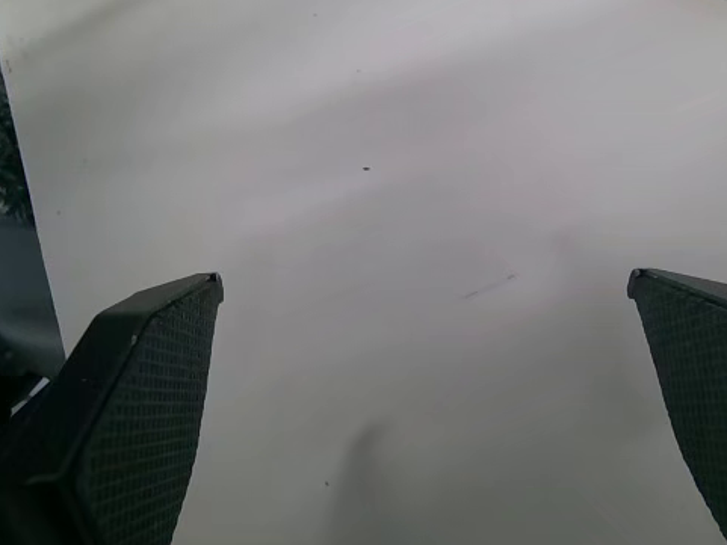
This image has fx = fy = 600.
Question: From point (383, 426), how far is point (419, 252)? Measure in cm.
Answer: I'd say 4.7 cm.

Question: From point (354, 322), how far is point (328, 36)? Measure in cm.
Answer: I'd say 12.5 cm.

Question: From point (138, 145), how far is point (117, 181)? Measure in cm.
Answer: I'd say 1.7 cm.

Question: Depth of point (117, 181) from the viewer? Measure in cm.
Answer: 19.8 cm from the camera.

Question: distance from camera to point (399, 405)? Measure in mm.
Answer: Roughly 132 mm from the viewpoint.

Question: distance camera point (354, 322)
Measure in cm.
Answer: Around 14.5 cm.

